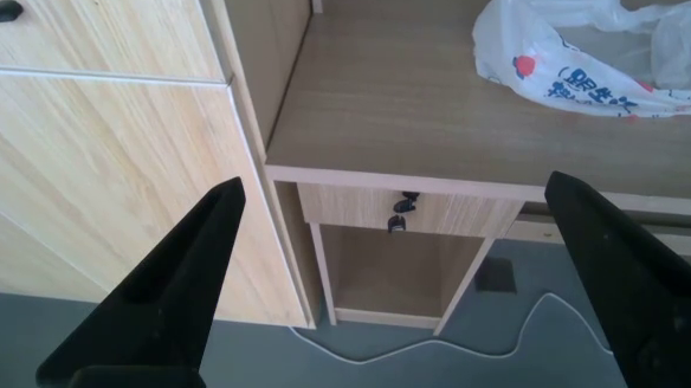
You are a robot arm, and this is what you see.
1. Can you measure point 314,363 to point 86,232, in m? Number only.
0.607
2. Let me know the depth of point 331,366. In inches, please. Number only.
38.3
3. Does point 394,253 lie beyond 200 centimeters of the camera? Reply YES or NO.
NO.
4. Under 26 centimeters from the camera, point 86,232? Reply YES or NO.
NO.
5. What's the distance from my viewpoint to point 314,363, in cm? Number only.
97.8
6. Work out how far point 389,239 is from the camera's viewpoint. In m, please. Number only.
1.030
